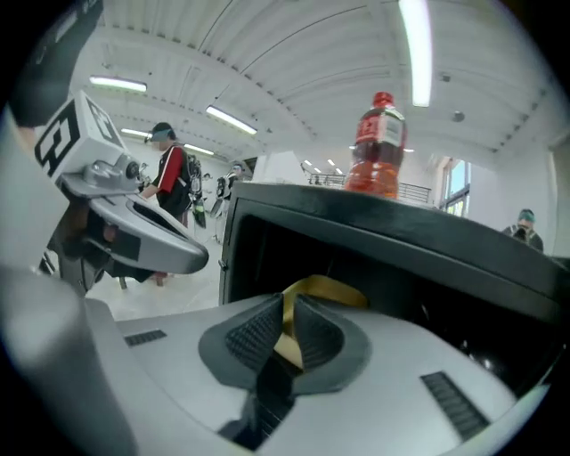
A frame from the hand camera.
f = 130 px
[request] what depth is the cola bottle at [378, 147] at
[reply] 4.7 inches
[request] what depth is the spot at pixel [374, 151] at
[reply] 4.8 inches
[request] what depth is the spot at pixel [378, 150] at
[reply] 4.7 inches
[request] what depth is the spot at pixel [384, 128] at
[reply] 4.3 inches
